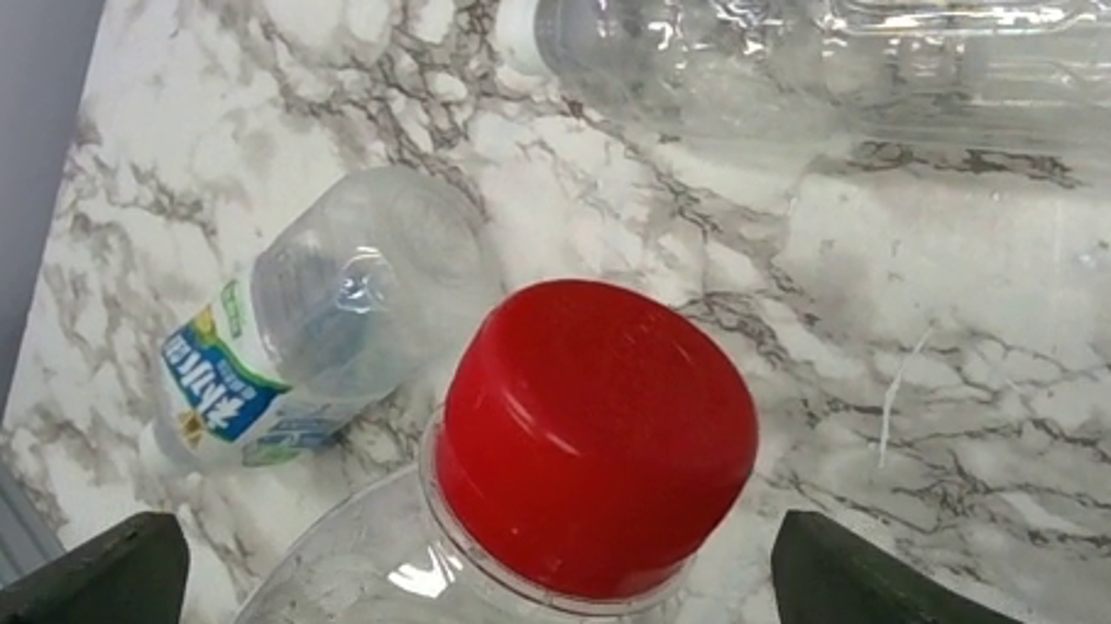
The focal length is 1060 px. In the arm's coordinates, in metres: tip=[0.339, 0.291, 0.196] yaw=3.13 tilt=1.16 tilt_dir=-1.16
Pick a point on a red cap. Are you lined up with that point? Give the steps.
Red cap: at (595, 446)
Where the gripper would land if lowered straight down: (958, 520)
Offset right in the image: about 0.043 m, ignoring height (the point only appears left of the landing spot because of the viewpoint)
Offset up in the image: about 0.008 m
Image right, in the arm's axes = (cos(yaw), sin(yaw)) = (cos(3.13), sin(3.13)) = (-1.000, 0.012)
Image up, in the arm's axes = (-sin(yaw), cos(yaw)) = (-0.012, -1.000)
Move = offset right * image right + offset up * image up = 0.043 * (-1.000, 0.012) + 0.008 * (-0.012, -1.000) = (-0.043, -0.007) m
Target = tip + move = (0.339, 0.291) + (-0.043, -0.007) = (0.296, 0.284) m
Distance to move = sqrt((-0.043)^2 + (-0.007)^2) = 0.044 m
Lined up (within 0.02 m)? 0.044 >= 0.02, so no
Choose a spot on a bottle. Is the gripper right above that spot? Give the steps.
Bottle: at (365, 292)
Where the gripper would land if lowered straight down: (958, 520)
Offset right in the image: about -0.172 m
Offset up in the image: about 0.077 m
Image right, in the arm's axes = (cos(yaw), sin(yaw)) = (cos(3.13), sin(3.13)) = (-1.000, 0.012)
Image up, in the arm's axes = (-sin(yaw), cos(yaw)) = (-0.012, -1.000)
Move = offset right * image right + offset up * image up = -0.172 * (-1.000, 0.012) + 0.077 * (-0.012, -1.000) = (0.171, -0.079) m
Target = tip + move = (0.339, 0.291) + (0.171, -0.079) = (0.510, 0.212) m
Distance to move = sqrt(0.171^2 + (-0.079)^2) = 0.188 m
Lined up (within 0.02 m)? 0.188 >= 0.02, so no
